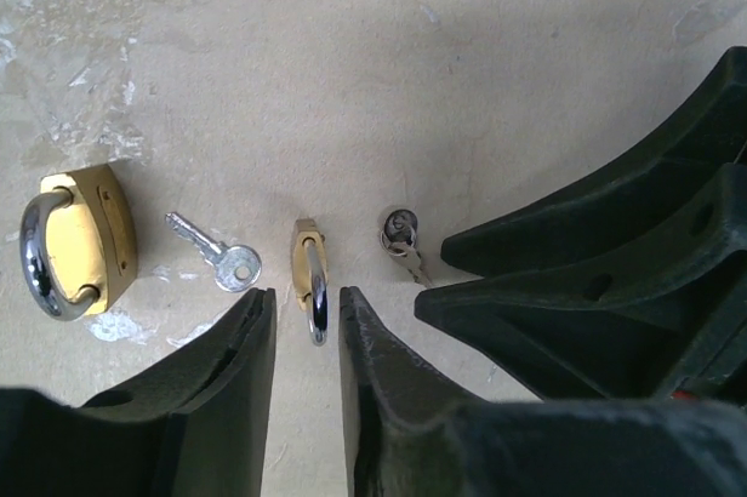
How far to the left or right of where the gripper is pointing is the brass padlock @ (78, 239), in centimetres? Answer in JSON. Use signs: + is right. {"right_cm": -7.5}
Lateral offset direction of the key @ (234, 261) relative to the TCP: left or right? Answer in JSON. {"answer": "left"}
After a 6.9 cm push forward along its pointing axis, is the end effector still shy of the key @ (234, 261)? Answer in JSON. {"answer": false}
